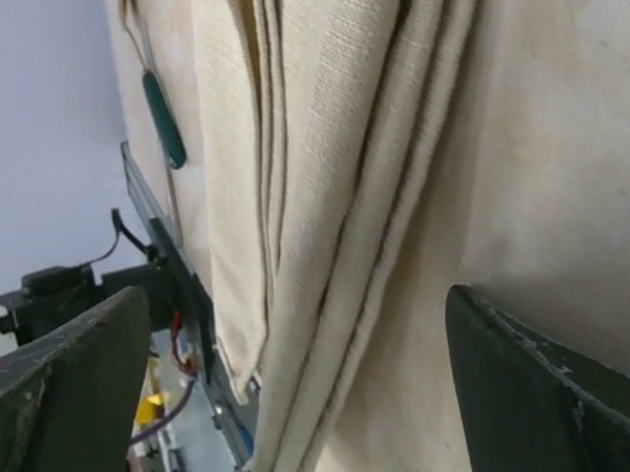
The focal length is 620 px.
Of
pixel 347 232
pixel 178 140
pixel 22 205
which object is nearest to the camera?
pixel 347 232

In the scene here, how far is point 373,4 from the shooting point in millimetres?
125

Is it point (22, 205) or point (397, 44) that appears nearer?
point (397, 44)

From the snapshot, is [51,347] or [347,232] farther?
[347,232]

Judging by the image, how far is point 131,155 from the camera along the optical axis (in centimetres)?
74.7

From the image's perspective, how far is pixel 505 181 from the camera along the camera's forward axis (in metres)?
0.125

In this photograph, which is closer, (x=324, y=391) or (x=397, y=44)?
(x=397, y=44)

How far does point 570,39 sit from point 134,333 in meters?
0.103

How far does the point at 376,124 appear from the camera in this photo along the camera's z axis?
140mm

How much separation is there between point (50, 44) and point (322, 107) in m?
0.678

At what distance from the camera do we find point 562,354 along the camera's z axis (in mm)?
101

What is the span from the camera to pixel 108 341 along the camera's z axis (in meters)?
0.116

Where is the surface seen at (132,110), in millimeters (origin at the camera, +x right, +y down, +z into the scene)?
(-190, -131, 635)

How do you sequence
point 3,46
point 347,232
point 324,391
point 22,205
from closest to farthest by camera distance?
1. point 347,232
2. point 324,391
3. point 3,46
4. point 22,205

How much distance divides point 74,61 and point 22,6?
82mm

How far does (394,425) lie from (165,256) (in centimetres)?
39.3

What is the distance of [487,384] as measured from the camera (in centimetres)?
11.7

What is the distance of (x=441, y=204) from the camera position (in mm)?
149

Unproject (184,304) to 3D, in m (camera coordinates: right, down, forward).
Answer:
(-0.110, 0.058, 0.519)

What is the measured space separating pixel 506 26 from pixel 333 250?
0.229ft

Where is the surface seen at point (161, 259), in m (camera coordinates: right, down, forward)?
(-0.140, 0.021, 0.560)

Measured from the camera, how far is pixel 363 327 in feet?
0.567
